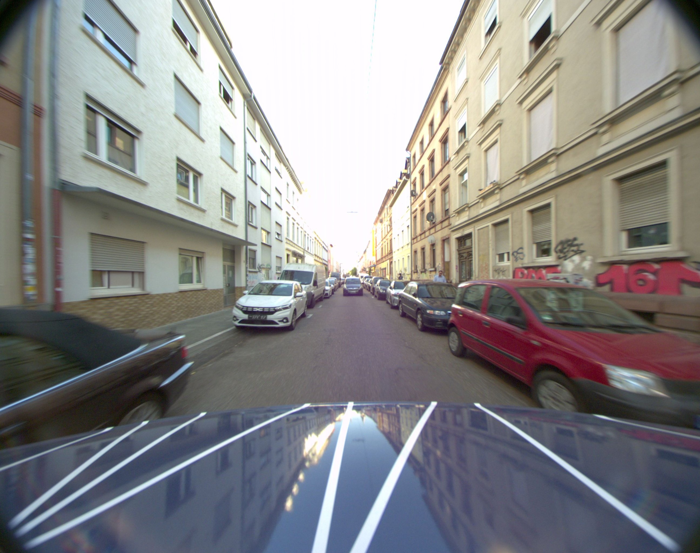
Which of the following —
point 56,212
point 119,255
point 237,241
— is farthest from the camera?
point 237,241

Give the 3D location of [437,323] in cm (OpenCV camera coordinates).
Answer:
(220, 111, 626)

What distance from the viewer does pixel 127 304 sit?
20.4 feet

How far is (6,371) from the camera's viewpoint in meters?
1.44

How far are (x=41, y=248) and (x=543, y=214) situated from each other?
1261cm

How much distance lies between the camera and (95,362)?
6.44 feet

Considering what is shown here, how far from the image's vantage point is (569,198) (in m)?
6.91

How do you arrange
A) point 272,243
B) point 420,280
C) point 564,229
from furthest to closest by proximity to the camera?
point 420,280, point 272,243, point 564,229

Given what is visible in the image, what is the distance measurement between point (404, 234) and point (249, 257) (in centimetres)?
1898

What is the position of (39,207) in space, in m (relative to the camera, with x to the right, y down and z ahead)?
(-5.70, -1.31, 4.48)

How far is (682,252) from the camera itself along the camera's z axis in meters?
4.57

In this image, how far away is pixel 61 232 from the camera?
15.9 ft

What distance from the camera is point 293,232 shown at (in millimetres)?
24362

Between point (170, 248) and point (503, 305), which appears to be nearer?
point (503, 305)

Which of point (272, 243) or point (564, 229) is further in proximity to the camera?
point (272, 243)

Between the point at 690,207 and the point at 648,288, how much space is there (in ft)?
5.32

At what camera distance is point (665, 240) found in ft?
16.8

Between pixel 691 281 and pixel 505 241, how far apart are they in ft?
19.1

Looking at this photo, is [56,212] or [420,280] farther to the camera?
[420,280]

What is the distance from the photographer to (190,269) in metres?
8.88

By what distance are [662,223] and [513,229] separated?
14.3 ft

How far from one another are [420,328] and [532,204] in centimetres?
587

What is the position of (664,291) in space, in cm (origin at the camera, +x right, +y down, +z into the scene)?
(620, 24, 487)
